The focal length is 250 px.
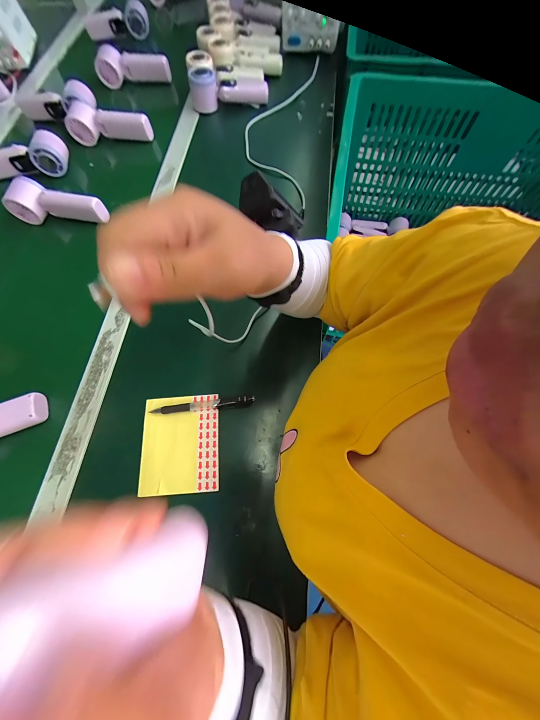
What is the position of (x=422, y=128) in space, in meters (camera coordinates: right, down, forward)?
(0.321, -0.487, 0.531)

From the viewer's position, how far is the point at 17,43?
651 mm

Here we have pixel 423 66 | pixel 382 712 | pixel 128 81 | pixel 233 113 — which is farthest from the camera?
pixel 128 81

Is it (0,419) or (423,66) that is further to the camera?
(423,66)

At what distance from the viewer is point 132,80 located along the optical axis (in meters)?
0.647

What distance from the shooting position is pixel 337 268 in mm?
279

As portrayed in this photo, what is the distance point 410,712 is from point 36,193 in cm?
74.2

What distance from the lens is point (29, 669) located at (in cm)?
6.5

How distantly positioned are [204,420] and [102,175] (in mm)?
643

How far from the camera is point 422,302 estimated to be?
0.633ft

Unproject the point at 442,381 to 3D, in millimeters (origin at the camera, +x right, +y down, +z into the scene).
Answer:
(120, 15, 175)

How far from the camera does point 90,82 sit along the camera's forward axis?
31.92 inches

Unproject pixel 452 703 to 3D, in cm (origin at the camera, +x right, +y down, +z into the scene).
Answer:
(8.4, 15.9, 11.7)

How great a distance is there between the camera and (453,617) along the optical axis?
0.428 feet

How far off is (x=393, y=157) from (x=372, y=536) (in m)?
0.768

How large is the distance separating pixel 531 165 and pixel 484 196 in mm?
97

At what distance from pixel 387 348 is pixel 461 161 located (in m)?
0.667

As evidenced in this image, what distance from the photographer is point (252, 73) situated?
0.573 metres

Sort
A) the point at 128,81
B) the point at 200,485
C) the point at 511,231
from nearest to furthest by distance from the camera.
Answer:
the point at 511,231 < the point at 200,485 < the point at 128,81

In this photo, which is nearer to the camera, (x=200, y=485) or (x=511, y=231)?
(x=511, y=231)

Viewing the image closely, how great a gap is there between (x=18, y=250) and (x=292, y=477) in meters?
0.670

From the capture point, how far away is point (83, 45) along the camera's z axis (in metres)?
0.746

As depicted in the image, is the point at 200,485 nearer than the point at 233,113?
Yes
